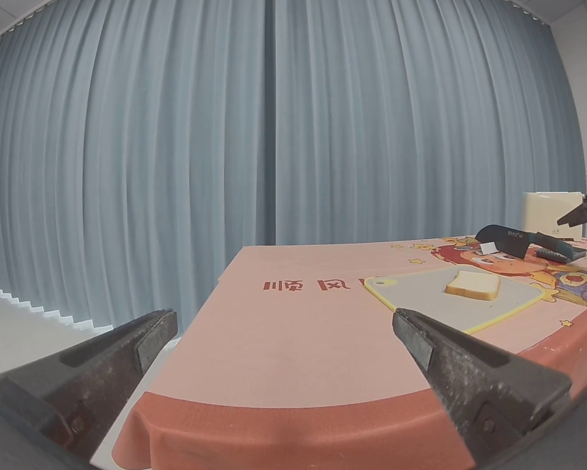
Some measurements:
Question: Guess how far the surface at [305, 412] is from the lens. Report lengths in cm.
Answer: 14.7

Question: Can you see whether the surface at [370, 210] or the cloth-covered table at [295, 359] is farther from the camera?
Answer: surface at [370, 210]

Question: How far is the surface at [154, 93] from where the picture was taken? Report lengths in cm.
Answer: 101.0

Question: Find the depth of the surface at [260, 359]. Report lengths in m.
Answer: 0.207

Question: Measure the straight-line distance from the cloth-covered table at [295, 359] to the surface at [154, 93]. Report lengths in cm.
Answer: 144.9

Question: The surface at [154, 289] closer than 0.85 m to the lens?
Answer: nope

